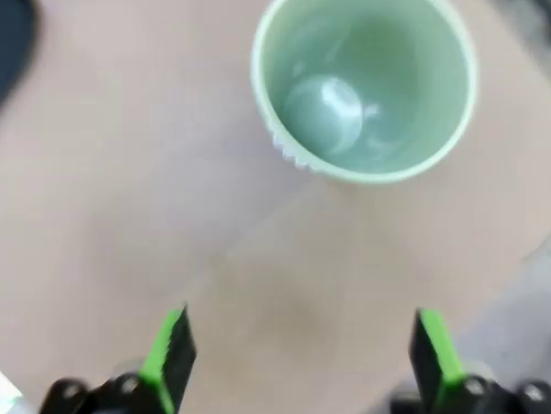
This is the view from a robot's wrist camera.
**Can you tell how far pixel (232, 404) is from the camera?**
33.0 cm

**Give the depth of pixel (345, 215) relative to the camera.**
31.0 cm

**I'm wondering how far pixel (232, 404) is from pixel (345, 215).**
19.6 cm

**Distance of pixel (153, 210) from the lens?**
30.8 cm

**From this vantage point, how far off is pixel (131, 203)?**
30.8 cm

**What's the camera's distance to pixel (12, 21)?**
28.6 cm

